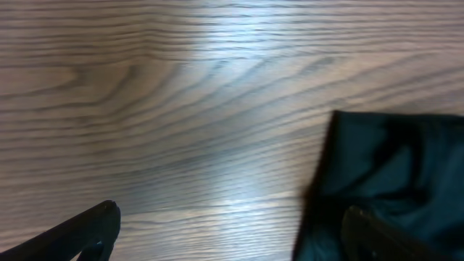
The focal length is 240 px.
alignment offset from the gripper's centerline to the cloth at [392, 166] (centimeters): 12.3 to the right / 3.1 down
